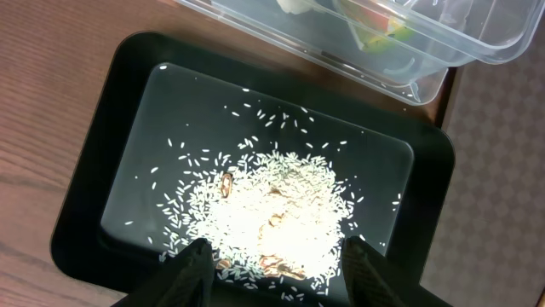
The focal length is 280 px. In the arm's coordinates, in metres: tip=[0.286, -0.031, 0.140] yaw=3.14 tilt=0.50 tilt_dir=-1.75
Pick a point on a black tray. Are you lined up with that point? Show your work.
Black tray: at (396, 153)
Where the gripper would land: (257, 199)
Gap right in the image ≈ 0.126 m
Gap up in the image ≈ 0.041 m
Image right, in the arm's axes = (cos(yaw), sin(yaw)) = (cos(3.14), sin(3.14)) = (-1.000, 0.002)
Image up, in the arm's axes = (-sin(yaw), cos(yaw)) = (-0.002, -1.000)
Move = gap right × image right + gap up × image up = 0.126 × (-1.000, 0.002) + 0.041 × (-0.002, -1.000) = (-0.126, -0.041) m
Goal = tip + move = (0.286, -0.031) + (-0.126, -0.041) = (0.160, -0.072) m
Distance to move = √((-0.126)² + (-0.041)²) = 0.133 m
Lined up (within 0.02 m)? 0.133 ≥ 0.02, so no
